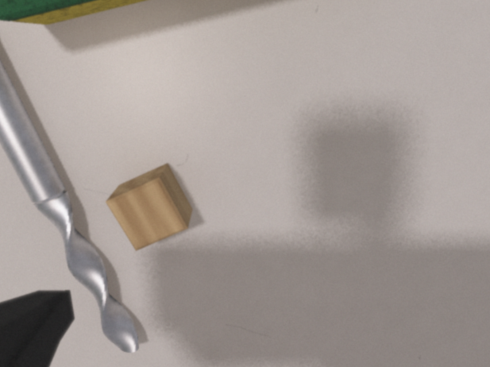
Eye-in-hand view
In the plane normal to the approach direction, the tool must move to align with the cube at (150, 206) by 4 centimetres left and 1 centimetre up.
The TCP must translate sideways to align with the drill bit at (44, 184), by 8 centimetres left.
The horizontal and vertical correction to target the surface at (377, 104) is 4 centimetres right and 4 centimetres up.
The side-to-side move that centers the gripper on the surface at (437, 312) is 7 centimetres right.
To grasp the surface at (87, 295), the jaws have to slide left.
